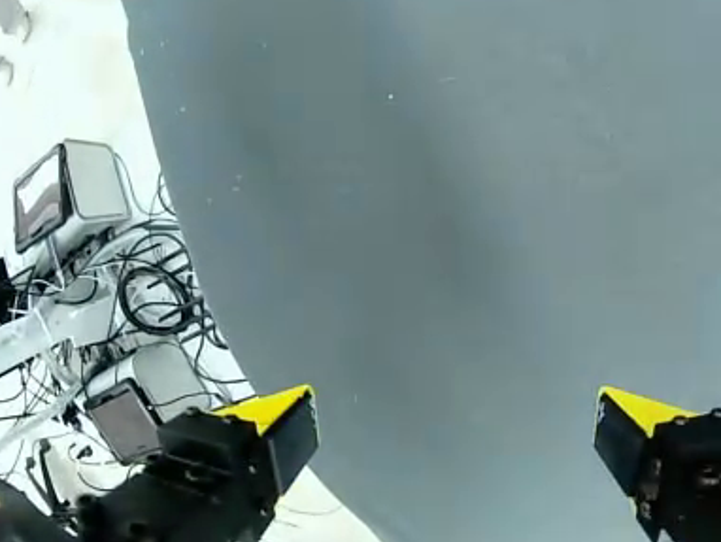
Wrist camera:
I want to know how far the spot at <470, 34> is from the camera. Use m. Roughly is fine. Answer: Roughly 0.21 m.
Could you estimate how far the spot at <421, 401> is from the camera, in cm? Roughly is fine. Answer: About 26 cm.
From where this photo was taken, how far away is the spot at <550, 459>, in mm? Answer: Its depth is about 257 mm.
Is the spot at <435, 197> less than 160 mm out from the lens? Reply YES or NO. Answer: NO
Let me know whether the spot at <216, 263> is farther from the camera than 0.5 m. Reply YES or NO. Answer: NO
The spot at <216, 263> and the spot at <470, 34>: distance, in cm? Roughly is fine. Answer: The distance is about 22 cm.
